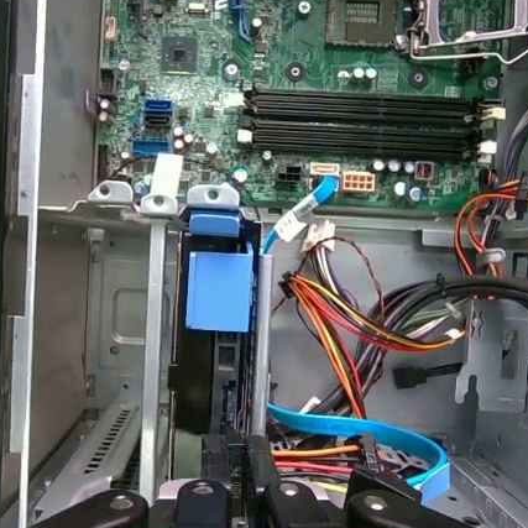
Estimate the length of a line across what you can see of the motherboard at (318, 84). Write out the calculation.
Physical span ≈ 24.1 cm
Edges: (101, 76), (499, 92)
Span in pixels = sqrt((499 - 101)^2 + (92 - 76)^2) = 398 px
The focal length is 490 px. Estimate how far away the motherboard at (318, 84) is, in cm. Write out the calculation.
Distance from the camera = focal length * physical span / span in pixels = 490 * 24.1 / 398 = 29.7 cm
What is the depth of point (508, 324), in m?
0.257
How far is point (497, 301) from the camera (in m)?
0.257
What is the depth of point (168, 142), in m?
0.294
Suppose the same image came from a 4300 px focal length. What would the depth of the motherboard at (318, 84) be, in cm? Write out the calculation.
Distance from the camera = focal length * physical span / span in pixels = 4300 * 24.1 / 398 = 260.4 cm
